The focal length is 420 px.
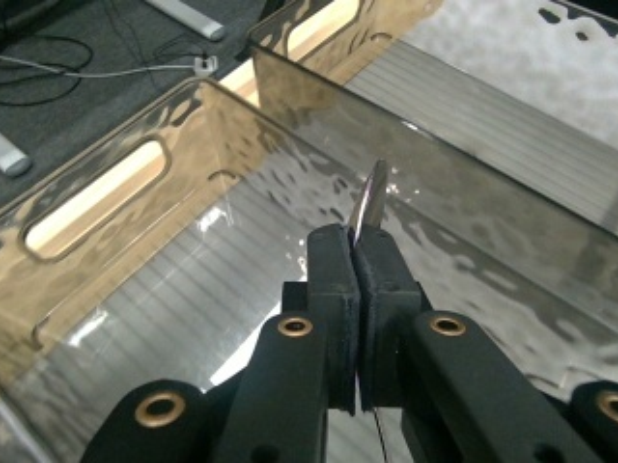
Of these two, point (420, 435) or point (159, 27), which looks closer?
point (420, 435)

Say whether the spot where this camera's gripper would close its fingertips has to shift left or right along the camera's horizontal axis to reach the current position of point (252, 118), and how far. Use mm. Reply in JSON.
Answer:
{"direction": "left", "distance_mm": 38}

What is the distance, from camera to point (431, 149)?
0.652 ft

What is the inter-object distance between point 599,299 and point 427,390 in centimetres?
17.5

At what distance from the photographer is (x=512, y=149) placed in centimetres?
29.2

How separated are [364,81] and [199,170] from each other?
0.149 m

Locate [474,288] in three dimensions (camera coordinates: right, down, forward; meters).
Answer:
(0.074, 0.026, 0.189)

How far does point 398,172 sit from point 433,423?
0.569 ft

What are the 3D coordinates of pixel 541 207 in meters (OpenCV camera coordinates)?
(0.099, -0.010, 0.179)

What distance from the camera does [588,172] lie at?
0.930 feet

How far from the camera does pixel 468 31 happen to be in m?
0.305

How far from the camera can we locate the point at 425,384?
0.211ft

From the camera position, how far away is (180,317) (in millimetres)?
228

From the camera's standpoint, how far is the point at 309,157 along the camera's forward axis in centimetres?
20.1

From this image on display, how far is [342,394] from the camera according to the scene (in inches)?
3.14

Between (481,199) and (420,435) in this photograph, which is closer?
(420,435)

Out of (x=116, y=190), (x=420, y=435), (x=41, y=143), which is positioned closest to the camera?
(x=420, y=435)

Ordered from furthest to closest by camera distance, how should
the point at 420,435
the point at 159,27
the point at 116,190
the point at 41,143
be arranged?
1. the point at 159,27
2. the point at 41,143
3. the point at 116,190
4. the point at 420,435

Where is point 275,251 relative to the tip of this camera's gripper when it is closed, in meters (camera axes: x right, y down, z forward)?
(-0.029, 0.005, 0.134)

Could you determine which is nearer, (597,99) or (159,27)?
(597,99)

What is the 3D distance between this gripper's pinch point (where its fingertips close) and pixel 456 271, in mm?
96

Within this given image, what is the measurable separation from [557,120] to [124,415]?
0.342 meters

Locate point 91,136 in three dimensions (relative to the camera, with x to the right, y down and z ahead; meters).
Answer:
(-0.615, -0.271, 1.178)

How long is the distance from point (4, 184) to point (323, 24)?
114.7 cm

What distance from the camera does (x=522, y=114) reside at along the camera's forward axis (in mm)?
308

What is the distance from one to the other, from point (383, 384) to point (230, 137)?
0.193 m

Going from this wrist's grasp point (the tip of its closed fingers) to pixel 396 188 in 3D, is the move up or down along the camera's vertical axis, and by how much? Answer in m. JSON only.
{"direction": "up", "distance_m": 0.031}
